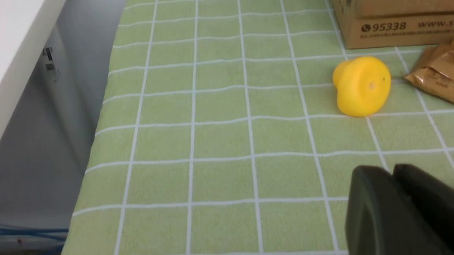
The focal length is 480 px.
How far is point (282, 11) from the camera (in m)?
0.574
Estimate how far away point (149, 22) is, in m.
0.576
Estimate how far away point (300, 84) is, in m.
0.468
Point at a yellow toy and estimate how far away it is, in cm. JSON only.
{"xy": [362, 86], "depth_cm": 41.4}
